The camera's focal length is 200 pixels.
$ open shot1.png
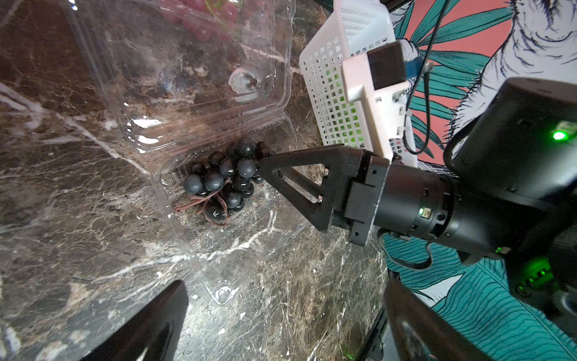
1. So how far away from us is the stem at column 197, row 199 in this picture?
8.1 in.
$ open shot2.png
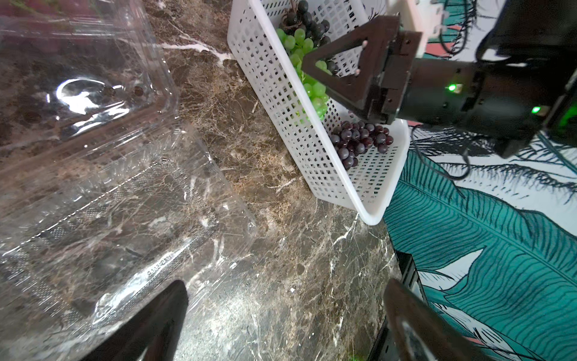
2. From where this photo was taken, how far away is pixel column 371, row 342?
15.9 in.
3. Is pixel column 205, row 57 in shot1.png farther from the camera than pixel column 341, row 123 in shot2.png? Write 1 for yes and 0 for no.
0
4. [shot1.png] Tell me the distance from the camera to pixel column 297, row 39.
14.7 in.
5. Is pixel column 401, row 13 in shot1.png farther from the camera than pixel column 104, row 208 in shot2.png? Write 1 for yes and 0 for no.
1
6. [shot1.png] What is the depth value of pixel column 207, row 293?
8.7 in.
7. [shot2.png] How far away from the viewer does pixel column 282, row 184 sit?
12.6 in.
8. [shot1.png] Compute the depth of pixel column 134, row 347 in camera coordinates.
2.5 in.
